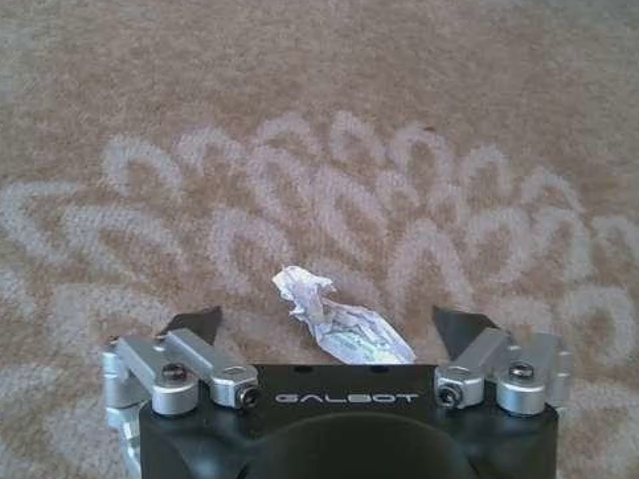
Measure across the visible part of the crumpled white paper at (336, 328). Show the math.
Actual size ≈ 2.2 cm
Edges: (322, 349), (353, 306)
Size in the image = √((353 − 322)² + (349 − 306)²) = 53 px
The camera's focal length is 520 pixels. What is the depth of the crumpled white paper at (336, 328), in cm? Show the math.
Distance = focal length × actual size / size in the image = 520 × 2.2 / 53 = 21.6 cm
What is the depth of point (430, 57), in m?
0.40
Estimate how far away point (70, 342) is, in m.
0.20
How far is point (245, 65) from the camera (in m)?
0.35
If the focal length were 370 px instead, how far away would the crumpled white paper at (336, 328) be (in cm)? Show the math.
Distance = focal length × actual size / size in the image = 370 × 2.2 / 53 = 15.4 cm
